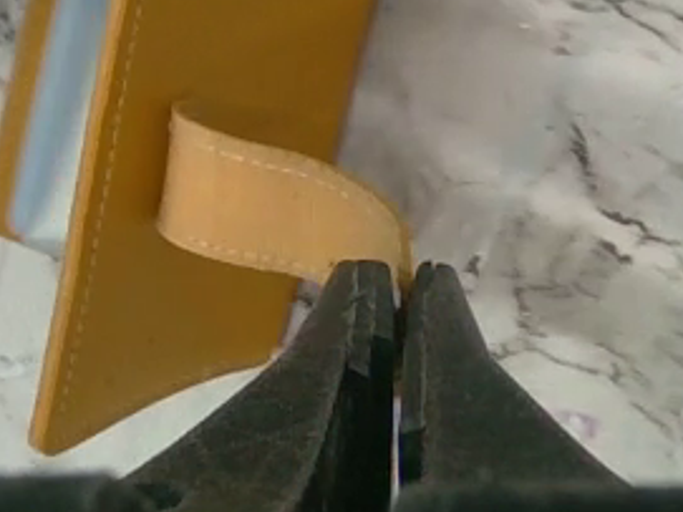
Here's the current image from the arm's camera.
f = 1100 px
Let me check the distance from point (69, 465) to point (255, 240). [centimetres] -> 14.8
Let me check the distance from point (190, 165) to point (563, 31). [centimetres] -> 8.2
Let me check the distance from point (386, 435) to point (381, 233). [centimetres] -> 7.0
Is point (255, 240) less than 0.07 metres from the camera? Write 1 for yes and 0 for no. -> 0
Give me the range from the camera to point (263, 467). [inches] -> 3.2
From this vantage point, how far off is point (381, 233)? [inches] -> 6.4
